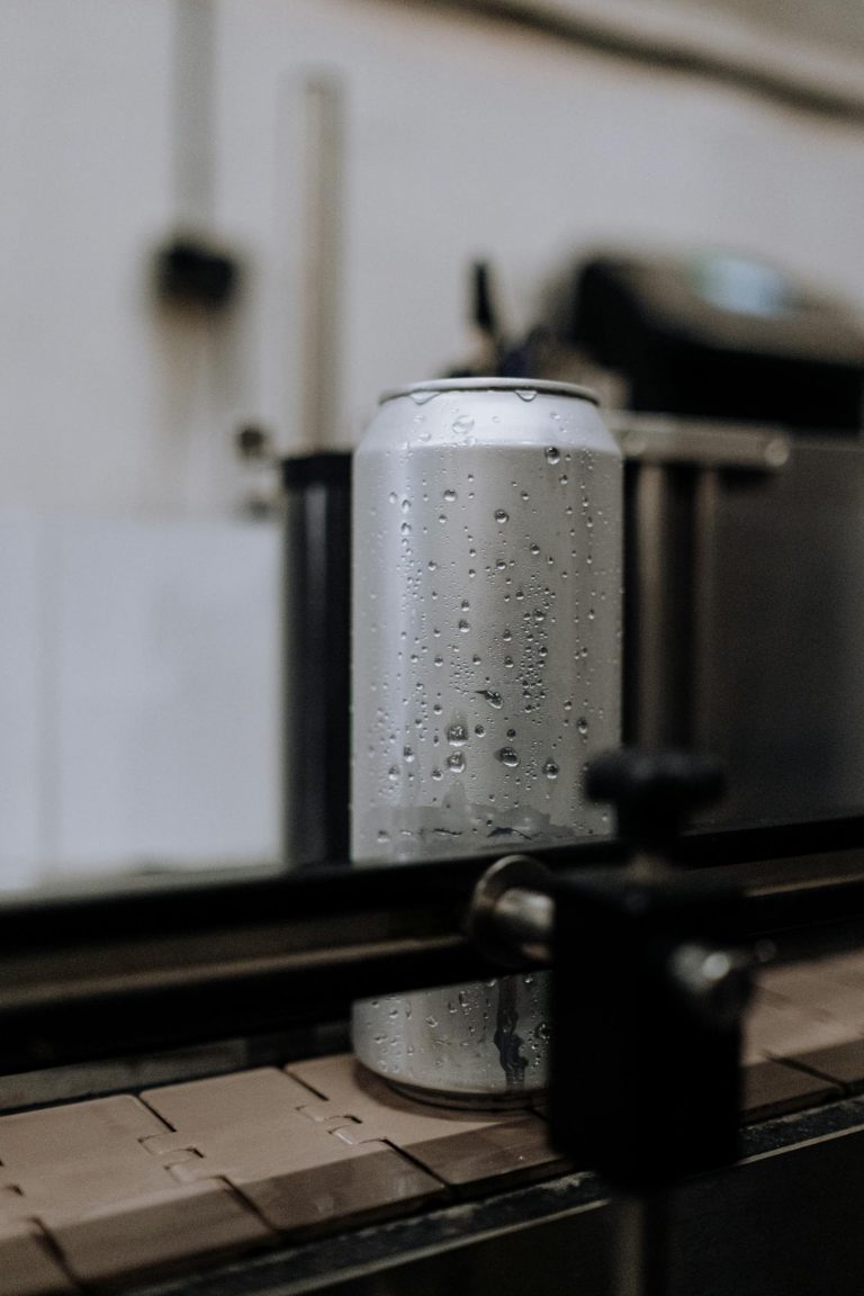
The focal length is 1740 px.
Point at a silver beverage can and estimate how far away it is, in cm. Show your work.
Position in the image: (480, 680)
Endpoints: (455, 1099), (496, 378)
Size in the image = sqrt((496 - 455)**2 + (1099 - 378)**2) = 722 px
Actual size ~ 17.9 cm
Distance = focal length * actual size / size in the image = 1740 * 17.9 / 722 = 43.1 cm
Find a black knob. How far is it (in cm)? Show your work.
Position in the image: (655, 791)
Endpoints: (586, 792), (725, 788)
Size in the image = sqrt((725 - 586)**2 + (792 - 788)**2) = 139 px
Actual size ~ 2.7 cm
Distance = focal length * actual size / size in the image = 1740 * 2.7 / 139 = 33.8 cm
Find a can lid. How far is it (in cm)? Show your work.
Position in the image: (493, 386)
Endpoints: (386, 392), (596, 394)
Size in the image = sqrt((596 - 386)**2 + (394 - 392)**2) = 210 px
Actual size ~ 5.3 cm
Distance = focal length * actual size / size in the image = 1740 * 5.3 / 210 = 43.9 cm
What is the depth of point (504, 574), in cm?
42.6
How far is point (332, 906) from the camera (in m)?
0.362
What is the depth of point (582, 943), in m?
0.341
